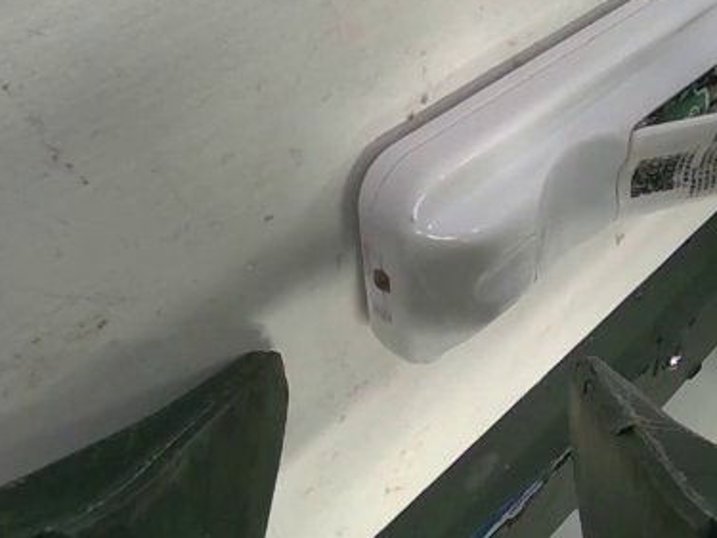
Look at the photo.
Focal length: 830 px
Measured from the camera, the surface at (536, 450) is 28.9 centimetres away.
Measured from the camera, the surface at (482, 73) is 15.5 centimetres away.
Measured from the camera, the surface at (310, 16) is 12.0 centimetres away.
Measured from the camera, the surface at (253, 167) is 12.7 centimetres away.
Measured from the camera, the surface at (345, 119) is 13.6 centimetres away.
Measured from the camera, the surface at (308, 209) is 14.1 centimetres away.
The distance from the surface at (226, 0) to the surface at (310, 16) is 1.5 centimetres.
